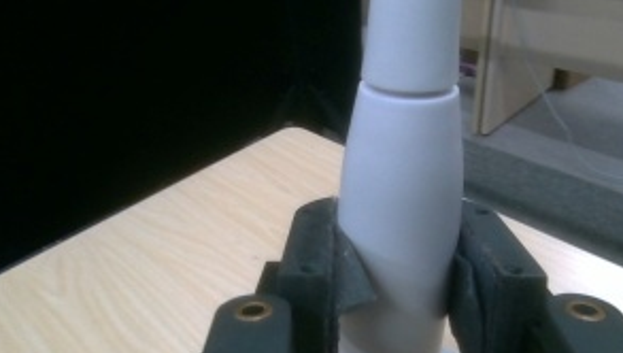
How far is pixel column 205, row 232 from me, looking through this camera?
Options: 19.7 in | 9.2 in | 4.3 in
19.7 in

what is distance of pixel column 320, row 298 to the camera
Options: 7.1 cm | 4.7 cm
7.1 cm

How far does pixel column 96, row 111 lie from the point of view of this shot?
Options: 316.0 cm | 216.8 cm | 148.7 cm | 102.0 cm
102.0 cm

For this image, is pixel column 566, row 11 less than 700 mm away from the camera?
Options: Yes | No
No

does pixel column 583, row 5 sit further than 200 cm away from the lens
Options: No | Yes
No

